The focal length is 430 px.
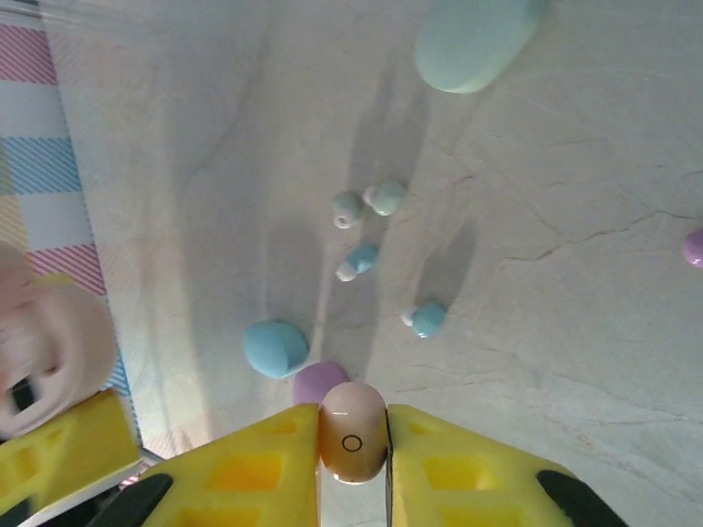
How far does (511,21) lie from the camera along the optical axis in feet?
0.558

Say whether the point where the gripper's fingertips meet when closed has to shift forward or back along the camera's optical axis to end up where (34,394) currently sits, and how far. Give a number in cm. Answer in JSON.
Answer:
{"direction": "forward", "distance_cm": 3.4}

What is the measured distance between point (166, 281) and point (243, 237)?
0.590 feet

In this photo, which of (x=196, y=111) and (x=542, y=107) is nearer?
(x=542, y=107)

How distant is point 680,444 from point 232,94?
14.03 inches

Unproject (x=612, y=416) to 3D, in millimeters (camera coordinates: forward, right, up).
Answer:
(194, 121, -69)

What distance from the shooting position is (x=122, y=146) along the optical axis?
0.518 metres

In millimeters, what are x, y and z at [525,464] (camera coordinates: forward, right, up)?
(65, 27, -30)

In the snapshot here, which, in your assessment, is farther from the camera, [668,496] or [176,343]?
[176,343]

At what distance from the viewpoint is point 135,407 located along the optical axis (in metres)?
0.672

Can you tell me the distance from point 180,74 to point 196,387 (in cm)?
33.5

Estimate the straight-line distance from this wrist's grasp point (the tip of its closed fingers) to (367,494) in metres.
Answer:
0.268

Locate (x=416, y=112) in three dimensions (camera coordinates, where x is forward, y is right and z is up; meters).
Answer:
(0.234, 0.038, 0.083)

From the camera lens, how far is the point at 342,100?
0.884 feet

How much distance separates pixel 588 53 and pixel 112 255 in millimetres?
621

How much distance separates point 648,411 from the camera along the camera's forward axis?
18.4cm

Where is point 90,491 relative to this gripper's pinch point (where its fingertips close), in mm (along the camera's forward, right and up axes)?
(55, -90, -43)

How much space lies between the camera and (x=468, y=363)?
0.241m

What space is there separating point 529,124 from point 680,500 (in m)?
0.175

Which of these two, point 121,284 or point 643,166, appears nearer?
point 643,166

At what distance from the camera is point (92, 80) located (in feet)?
1.794

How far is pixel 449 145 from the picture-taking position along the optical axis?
225mm

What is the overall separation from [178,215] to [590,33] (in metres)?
0.391

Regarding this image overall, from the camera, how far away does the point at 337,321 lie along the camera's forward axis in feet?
1.016

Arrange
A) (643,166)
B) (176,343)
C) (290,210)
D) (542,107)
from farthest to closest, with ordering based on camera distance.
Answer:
(176,343)
(290,210)
(542,107)
(643,166)

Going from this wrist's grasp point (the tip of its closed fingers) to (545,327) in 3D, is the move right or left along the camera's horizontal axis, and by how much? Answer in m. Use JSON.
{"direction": "right", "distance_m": 0.095}

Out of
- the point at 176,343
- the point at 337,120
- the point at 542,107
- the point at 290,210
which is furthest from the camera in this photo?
the point at 176,343
